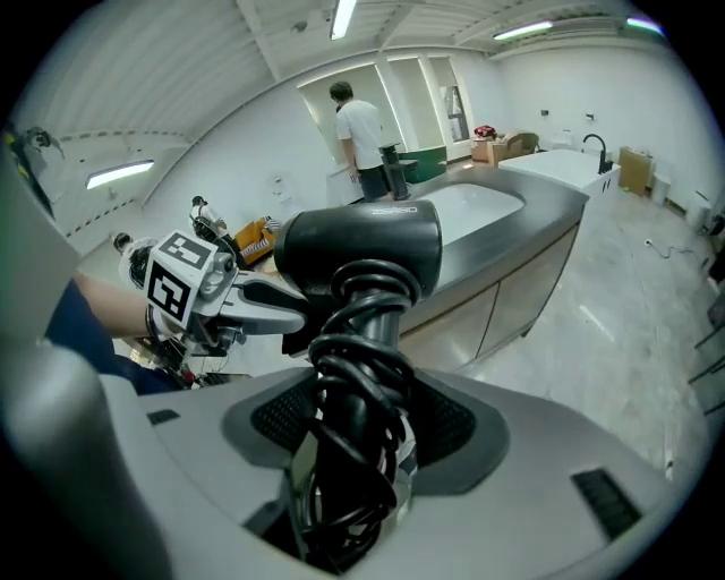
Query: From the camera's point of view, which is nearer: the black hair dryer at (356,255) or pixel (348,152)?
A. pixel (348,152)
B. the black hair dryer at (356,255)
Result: B
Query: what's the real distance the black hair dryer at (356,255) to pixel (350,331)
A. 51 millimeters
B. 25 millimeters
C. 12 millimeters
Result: A
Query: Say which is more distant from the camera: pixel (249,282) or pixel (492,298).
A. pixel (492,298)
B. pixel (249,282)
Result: A
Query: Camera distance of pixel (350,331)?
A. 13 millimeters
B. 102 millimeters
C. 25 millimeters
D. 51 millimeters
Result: B
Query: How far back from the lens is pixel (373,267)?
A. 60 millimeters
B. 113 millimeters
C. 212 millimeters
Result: B
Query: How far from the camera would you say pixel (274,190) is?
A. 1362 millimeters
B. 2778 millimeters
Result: B
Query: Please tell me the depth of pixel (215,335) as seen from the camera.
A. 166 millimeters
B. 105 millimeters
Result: A
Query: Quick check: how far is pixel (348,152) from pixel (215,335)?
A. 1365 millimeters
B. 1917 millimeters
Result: B
